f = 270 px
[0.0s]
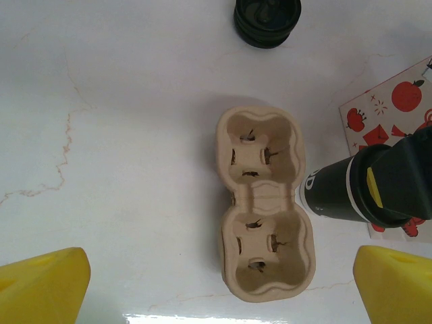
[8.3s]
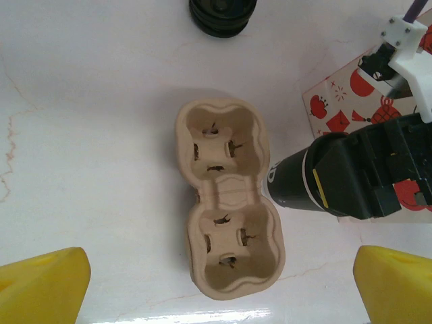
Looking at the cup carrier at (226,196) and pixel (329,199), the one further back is the cup carrier at (226,196).
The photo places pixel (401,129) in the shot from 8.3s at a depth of eighteen centimetres.
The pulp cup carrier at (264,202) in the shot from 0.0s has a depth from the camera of twenty-nine centimetres.
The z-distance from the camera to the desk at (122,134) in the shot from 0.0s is thirty-one centimetres.
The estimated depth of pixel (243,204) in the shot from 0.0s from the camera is twenty-nine centimetres.
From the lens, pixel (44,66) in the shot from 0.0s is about thirty centimetres away.
